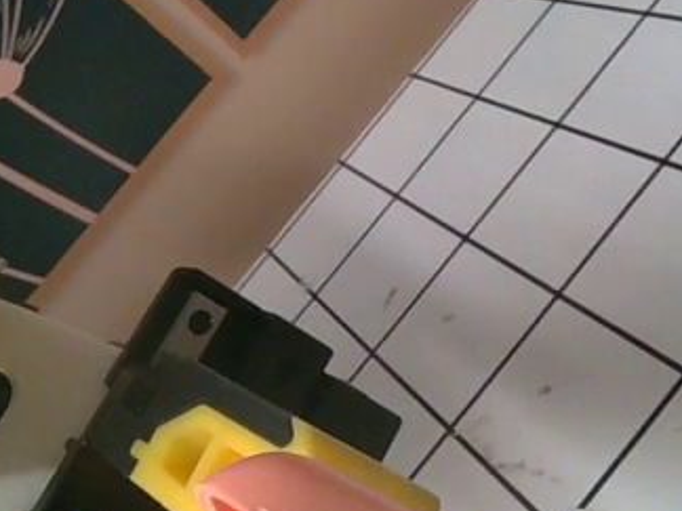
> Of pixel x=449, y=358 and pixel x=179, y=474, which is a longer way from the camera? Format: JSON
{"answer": "pixel x=449, y=358"}
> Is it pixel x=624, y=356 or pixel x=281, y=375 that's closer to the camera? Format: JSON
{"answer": "pixel x=281, y=375"}
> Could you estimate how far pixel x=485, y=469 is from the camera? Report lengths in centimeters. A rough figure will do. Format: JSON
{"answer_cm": 45}
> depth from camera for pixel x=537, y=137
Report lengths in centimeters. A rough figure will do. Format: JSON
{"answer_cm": 57}
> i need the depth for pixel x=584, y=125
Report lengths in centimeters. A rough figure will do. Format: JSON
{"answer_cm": 54}
